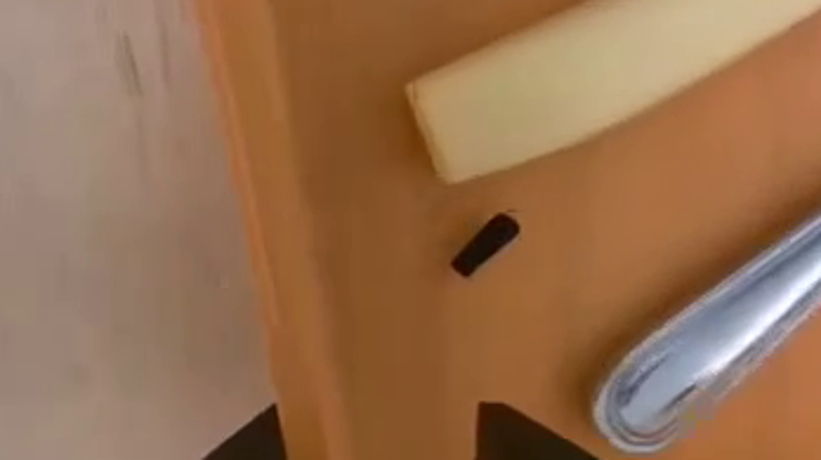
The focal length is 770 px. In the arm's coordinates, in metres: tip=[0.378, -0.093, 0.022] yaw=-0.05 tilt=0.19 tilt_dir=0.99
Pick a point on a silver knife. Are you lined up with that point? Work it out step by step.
Silver knife: pixel (810, 277)
Spot straight below the gripper: (375, 376)
Gap right in the picture: about 0.079 m
Gap up in the picture: about 0.018 m
Picture right, in the arm's axes = (cos(yaw), sin(yaw)) = (cos(-0.05), sin(-0.05)) = (0.999, -0.050)
Picture up, in the arm's axes = (-sin(yaw), cos(yaw)) = (0.050, 0.999)
Move = gap right * picture right + gap up * picture up = 0.079 * (0.999, -0.050) + 0.018 * (0.050, 0.999) = (0.080, 0.014) m
Target = tip + move = (0.378, -0.093) + (0.080, 0.014) = (0.458, -0.079) m
Distance to move = sqrt(0.080^2 + 0.014^2) = 0.081 m
Lined up (within 0.02 m)? 0.081 >= 0.02, so no
